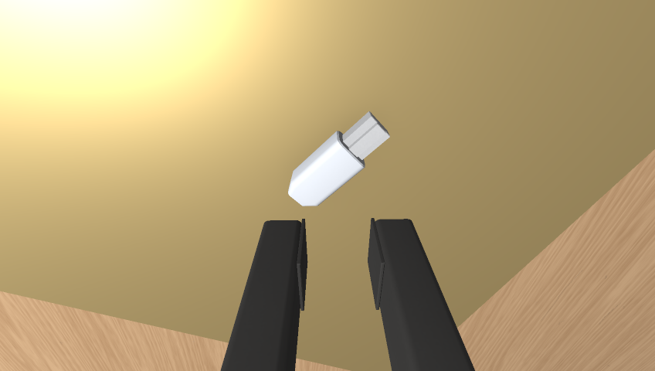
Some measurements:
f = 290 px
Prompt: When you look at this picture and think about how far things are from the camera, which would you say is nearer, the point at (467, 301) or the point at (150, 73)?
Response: point at (150, 73)

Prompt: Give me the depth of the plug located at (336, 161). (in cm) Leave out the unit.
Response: 11.6

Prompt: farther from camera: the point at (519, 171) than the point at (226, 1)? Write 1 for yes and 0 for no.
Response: 1

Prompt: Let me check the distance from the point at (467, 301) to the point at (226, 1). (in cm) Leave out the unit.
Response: 20.3

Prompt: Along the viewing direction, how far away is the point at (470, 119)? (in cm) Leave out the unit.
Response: 12.2

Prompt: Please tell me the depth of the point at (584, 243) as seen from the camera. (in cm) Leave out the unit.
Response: 15.9

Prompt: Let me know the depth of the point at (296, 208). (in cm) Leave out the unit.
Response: 14.6

